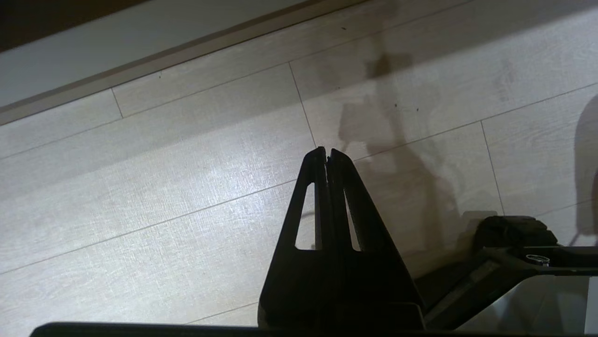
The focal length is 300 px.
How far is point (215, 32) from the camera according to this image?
0.435 metres

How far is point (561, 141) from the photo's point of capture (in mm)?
523

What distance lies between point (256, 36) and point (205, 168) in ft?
0.779

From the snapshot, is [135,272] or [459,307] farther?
[135,272]

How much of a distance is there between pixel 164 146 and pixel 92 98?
14.7 centimetres

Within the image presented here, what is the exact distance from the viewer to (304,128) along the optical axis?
522 mm

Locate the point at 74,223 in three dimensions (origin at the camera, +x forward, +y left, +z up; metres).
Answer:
(0.540, 0.407, -0.094)

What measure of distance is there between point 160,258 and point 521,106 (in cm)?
68.8

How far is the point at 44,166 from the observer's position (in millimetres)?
529

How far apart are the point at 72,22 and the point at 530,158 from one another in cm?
76.1

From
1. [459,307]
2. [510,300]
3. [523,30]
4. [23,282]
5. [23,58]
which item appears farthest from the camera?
[23,282]

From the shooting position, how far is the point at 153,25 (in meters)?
0.434

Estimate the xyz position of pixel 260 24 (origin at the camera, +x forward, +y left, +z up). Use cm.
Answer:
(45.4, 6.0, 21.9)

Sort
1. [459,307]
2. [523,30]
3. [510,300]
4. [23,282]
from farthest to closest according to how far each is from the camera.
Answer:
[23,282]
[523,30]
[459,307]
[510,300]

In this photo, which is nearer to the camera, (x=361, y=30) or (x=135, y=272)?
(x=361, y=30)

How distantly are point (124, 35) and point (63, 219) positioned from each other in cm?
34.8

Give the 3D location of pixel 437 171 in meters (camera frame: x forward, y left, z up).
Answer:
(0.530, -0.238, -0.001)

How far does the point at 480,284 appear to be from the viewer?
32.5cm

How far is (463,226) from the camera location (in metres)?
0.541

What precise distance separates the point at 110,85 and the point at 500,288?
60.8cm

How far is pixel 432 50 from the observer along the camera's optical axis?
507 millimetres

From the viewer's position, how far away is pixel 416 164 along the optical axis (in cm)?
52.9

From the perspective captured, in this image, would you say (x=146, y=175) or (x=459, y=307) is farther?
(x=146, y=175)
